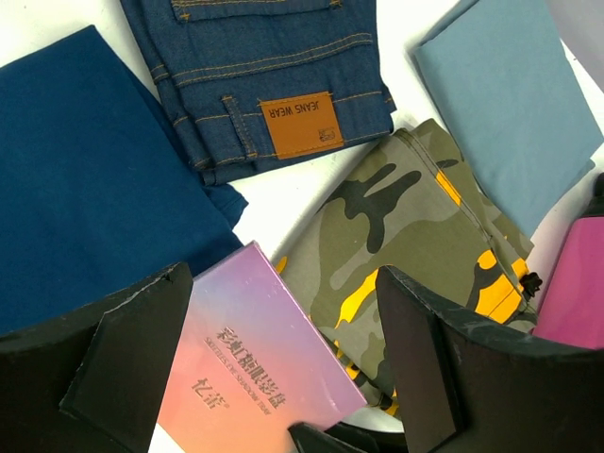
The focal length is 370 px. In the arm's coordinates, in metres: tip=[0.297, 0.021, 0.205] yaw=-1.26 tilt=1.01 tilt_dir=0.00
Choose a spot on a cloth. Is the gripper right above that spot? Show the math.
Cloth: pixel (495, 70)
Where the gripper would land: (198, 260)
Offset right in the picture: about 0.339 m
Offset up in the picture: about 0.225 m
Picture right, in the arm's axes = (cos(yaw), sin(yaw)) = (cos(-1.26), sin(-1.26)) = (0.306, -0.952)
Picture up, in the arm's axes = (-sin(yaw), cos(yaw)) = (0.952, 0.306)
Move = offset right * picture right + offset up * picture up = 0.339 * (0.306, -0.952) + 0.225 * (0.952, 0.306) = (0.318, -0.254) m
Target = tip + move = (0.297, 0.021) + (0.318, -0.254) = (0.615, -0.233) m
Distance to move = sqrt(0.318^2 + (-0.254)^2) = 0.407 m
Lined up (within 0.02 m)? 0.407 >= 0.02, so no
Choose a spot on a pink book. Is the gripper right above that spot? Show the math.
Pink book: pixel (255, 372)
Where the gripper would land: (198, 260)
Offset right in the picture: about 0.045 m
Offset up in the picture: about -0.092 m
Picture right, in the arm's axes = (cos(yaw), sin(yaw)) = (cos(-1.26), sin(-1.26)) = (0.306, -0.952)
Picture up, in the arm's axes = (-sin(yaw), cos(yaw)) = (0.952, 0.306)
Move = offset right * picture right + offset up * picture up = 0.045 * (0.306, -0.952) + (-0.092) * (0.952, 0.306) = (-0.074, -0.071) m
Target = tip + move = (0.297, 0.021) + (-0.074, -0.071) = (0.223, -0.050) m
Distance to move = sqrt((-0.074)^2 + (-0.071)^2) = 0.103 m
Lined up (within 0.02 m)? 0.103 >= 0.02, so no
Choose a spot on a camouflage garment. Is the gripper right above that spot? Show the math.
Camouflage garment: pixel (411, 211)
Where the gripper would land: (198, 260)
Offset right in the picture: about 0.203 m
Offset up in the picture: about 0.048 m
Picture right, in the arm's axes = (cos(yaw), sin(yaw)) = (cos(-1.26), sin(-1.26)) = (0.306, -0.952)
Picture up, in the arm's axes = (-sin(yaw), cos(yaw)) = (0.952, 0.306)
Move = offset right * picture right + offset up * picture up = 0.203 * (0.306, -0.952) + 0.048 * (0.952, 0.306) = (0.108, -0.179) m
Target = tip + move = (0.297, 0.021) + (0.108, -0.179) = (0.405, -0.158) m
Distance to move = sqrt(0.108^2 + (-0.179)^2) = 0.209 m
Lined up (within 0.02 m)? 0.209 >= 0.02, so no
